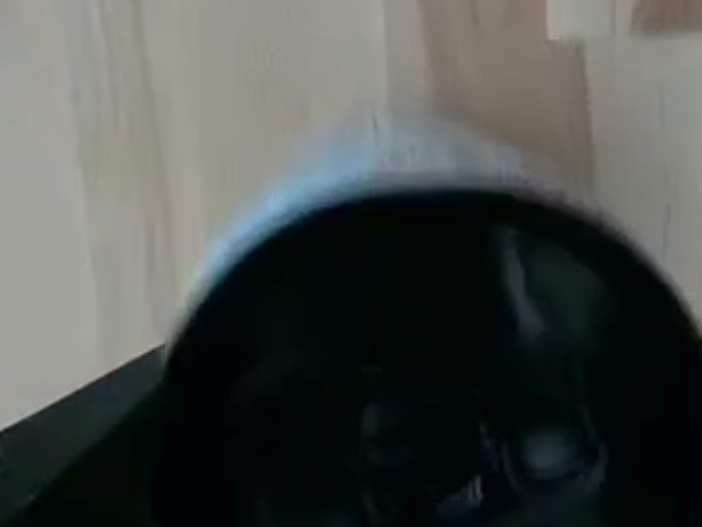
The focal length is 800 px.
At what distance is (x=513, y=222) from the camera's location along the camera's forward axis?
0.076 meters

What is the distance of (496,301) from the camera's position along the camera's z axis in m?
0.078

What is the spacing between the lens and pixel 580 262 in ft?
0.252

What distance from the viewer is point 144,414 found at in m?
0.085

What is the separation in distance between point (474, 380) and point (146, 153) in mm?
167

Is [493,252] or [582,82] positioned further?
[582,82]

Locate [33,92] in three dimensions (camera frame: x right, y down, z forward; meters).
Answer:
(-0.089, -0.048, 0.223)

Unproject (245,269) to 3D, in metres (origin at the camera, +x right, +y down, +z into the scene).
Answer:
(-0.010, 0.001, 0.078)

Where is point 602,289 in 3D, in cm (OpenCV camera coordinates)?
(2.4, 0.2, 7.7)

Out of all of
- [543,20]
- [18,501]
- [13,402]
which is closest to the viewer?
[18,501]

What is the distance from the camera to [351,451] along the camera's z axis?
8.2 cm

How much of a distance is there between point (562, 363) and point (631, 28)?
6.47 inches

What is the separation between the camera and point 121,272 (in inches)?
9.23

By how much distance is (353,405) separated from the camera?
0.267ft

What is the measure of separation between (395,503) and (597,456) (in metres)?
0.021

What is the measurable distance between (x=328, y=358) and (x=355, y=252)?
1.1 cm

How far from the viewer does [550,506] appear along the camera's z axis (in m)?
0.082

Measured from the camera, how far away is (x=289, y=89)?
0.725 ft

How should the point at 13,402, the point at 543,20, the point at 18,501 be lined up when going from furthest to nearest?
the point at 13,402 → the point at 543,20 → the point at 18,501

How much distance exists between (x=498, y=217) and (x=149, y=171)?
0.169 meters

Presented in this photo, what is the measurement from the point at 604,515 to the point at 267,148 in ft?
0.534

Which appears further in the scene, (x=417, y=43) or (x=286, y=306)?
(x=417, y=43)
